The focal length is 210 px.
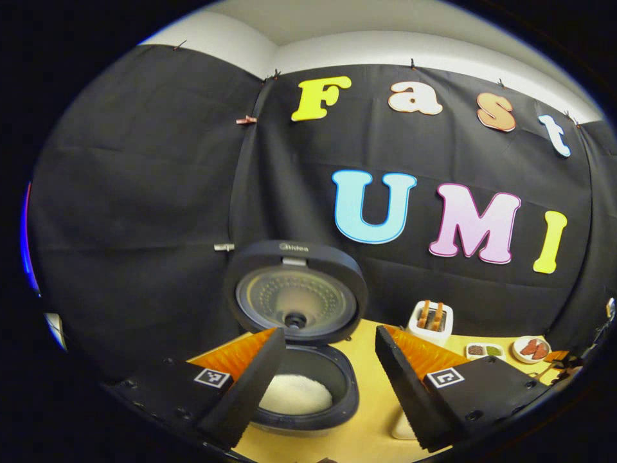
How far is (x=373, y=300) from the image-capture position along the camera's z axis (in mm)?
736

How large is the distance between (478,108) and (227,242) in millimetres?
1375

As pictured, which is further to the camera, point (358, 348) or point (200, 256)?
point (200, 256)

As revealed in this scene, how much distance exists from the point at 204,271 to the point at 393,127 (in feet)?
3.612

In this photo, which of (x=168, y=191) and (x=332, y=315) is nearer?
(x=332, y=315)

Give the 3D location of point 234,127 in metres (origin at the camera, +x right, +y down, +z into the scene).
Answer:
(-0.402, -0.609, 0.896)

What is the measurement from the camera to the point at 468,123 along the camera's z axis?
52.7 cm

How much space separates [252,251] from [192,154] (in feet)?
2.532

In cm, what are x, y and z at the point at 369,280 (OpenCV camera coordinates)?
(23.1, 21.3, 74.6)

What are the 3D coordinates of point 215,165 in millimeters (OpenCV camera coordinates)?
(-448, -352, 863)

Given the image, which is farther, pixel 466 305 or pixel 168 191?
pixel 168 191

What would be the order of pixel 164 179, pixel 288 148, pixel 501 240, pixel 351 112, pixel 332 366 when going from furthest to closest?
pixel 288 148
pixel 351 112
pixel 164 179
pixel 501 240
pixel 332 366

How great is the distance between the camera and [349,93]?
2.537 feet

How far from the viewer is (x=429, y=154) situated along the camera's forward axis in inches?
25.05

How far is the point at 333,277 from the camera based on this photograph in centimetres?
27.6

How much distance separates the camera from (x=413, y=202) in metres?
0.679

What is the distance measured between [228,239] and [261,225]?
199mm

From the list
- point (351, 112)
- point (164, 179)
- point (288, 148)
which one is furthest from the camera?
point (288, 148)

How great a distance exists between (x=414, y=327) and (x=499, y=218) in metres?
0.562

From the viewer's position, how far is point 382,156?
2.380 ft

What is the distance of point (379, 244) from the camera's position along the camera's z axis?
28.87 inches

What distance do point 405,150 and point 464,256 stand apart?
517mm

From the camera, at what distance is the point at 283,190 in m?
0.896
